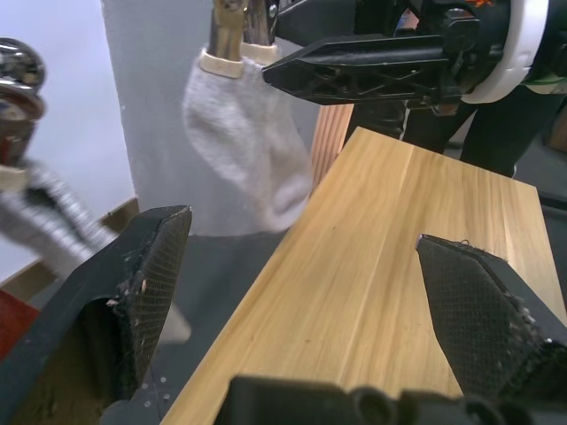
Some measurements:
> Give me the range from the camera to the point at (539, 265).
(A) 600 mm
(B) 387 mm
B
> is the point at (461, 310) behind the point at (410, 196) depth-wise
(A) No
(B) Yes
A
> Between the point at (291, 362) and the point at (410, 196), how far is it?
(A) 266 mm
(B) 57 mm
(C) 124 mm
A
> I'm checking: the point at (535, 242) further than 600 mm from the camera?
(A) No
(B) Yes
A
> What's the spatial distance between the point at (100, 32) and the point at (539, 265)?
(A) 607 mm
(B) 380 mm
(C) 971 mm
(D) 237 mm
C
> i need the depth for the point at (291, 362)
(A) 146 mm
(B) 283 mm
B
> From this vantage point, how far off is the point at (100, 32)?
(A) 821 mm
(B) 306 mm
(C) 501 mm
A
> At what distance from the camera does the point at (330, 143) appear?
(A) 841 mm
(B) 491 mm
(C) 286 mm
B
